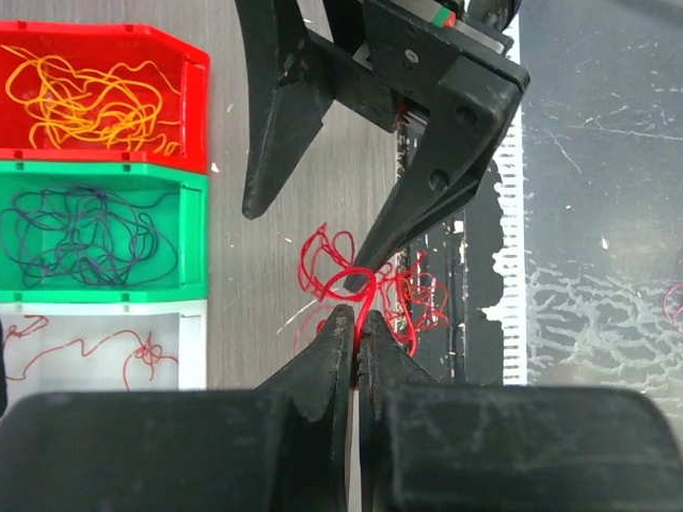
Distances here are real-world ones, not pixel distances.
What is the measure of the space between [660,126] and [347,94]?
45.8cm

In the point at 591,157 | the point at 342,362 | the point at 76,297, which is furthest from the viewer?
the point at 591,157

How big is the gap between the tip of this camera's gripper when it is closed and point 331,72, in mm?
125

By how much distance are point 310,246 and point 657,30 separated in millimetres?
466

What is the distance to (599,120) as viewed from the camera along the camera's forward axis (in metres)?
0.502

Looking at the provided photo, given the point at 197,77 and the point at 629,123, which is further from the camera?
the point at 629,123

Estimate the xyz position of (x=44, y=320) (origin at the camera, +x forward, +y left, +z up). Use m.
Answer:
(0.461, 0.291, -0.063)

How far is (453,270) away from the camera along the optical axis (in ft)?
1.623

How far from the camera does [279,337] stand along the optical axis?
0.488 metres

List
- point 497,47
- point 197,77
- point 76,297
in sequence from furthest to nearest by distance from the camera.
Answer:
point 197,77
point 76,297
point 497,47

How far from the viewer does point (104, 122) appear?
47.0cm

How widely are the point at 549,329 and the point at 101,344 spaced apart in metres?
0.472

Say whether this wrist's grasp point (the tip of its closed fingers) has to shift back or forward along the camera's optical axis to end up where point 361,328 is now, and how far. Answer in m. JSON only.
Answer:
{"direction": "back", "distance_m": 0.026}

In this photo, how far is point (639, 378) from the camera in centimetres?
49.9

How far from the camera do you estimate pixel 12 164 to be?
403 mm

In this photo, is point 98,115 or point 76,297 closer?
point 76,297

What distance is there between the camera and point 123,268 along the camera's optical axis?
47.4cm

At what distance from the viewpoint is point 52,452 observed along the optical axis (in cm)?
3.3

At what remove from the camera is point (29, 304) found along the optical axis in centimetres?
40.2

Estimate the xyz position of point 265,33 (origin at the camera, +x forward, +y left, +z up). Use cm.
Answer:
(17.6, 2.9, 8.4)

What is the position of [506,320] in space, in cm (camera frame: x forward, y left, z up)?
(49.5, -18.0, -7.0)

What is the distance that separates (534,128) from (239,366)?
40.9 cm

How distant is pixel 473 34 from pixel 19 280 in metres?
0.452

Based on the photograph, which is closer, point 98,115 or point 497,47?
point 497,47

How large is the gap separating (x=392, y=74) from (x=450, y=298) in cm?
35.1

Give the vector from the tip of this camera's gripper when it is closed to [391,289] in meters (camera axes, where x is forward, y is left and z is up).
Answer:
(0.344, -0.049, -0.017)

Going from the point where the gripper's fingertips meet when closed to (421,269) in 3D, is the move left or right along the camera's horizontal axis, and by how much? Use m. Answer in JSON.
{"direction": "right", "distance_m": 0.082}
